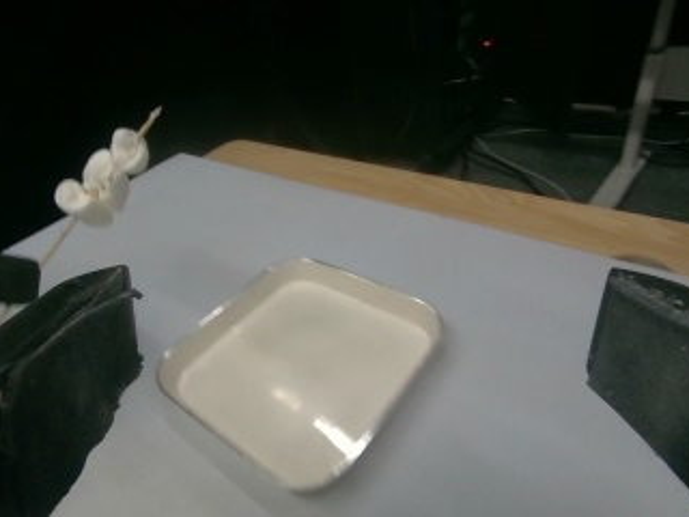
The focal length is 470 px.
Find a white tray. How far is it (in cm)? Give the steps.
Position in the image: (293, 369)
Opposite edges: (233, 445), (358, 277)
Span in pixels = √((358 - 233)² + (445 - 277)²) = 209 px
Physical span ≈ 14.5 cm
Distance = focal length × physical span / span in pixels = 470 × 14.5 / 209 = 32.6 cm
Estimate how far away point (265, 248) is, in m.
0.43
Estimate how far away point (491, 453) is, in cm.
24.4
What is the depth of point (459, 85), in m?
1.66
